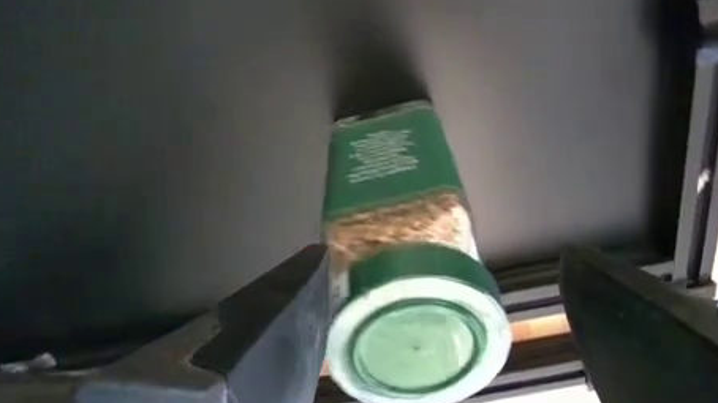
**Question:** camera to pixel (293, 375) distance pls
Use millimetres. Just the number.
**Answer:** 87

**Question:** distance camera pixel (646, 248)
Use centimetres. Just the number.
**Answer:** 24.7

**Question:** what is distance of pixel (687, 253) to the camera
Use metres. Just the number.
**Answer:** 0.230

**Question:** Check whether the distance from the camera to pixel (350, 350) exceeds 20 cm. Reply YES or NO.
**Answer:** NO

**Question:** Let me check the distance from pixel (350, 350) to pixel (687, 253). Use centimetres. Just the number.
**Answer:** 19.6

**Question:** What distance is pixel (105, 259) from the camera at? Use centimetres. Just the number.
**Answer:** 24.4

